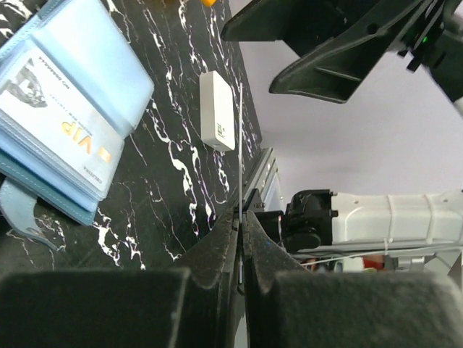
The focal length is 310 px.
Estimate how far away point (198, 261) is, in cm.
8.3
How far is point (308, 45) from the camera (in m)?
0.288
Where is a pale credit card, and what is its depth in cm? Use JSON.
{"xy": [38, 97], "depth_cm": 18.6}
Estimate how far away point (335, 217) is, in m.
0.456
